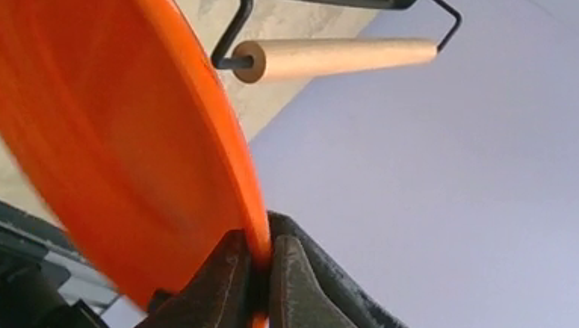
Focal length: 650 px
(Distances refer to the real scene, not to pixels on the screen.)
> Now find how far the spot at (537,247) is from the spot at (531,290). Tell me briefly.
Just about 2.4 in.
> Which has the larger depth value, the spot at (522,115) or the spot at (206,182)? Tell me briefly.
Farther: the spot at (522,115)
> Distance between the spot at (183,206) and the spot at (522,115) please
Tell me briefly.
They're about 35.0 in apart.
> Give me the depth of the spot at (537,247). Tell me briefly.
Around 35.9 in.
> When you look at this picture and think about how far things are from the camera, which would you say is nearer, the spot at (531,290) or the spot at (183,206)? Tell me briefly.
It's the spot at (183,206).
